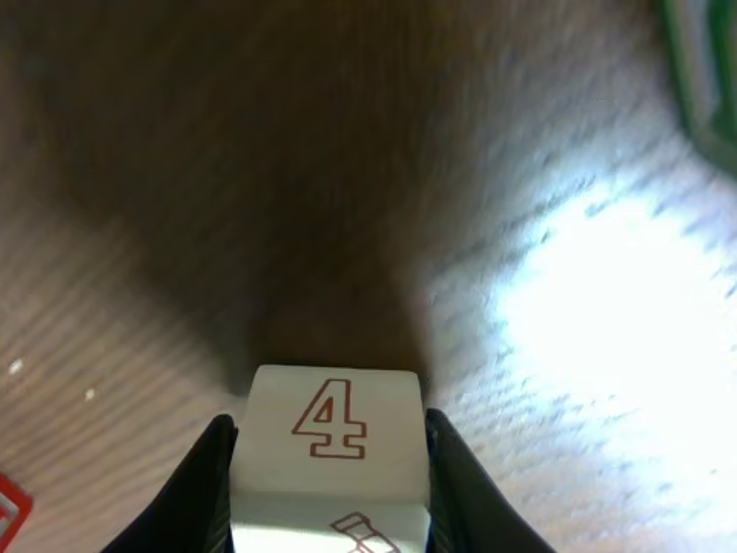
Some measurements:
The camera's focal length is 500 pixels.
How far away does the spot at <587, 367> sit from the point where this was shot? approximately 3.6 inches
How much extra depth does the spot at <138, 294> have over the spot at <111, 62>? approximately 0.9 inches
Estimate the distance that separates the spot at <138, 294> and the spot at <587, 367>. approximately 3.3 inches
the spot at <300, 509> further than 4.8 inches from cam no
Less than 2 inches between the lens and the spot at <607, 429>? no
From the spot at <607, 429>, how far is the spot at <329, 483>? approximately 2.3 inches
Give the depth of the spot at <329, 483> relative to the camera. approximately 2.8 inches
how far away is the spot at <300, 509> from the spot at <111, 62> approximately 2.8 inches
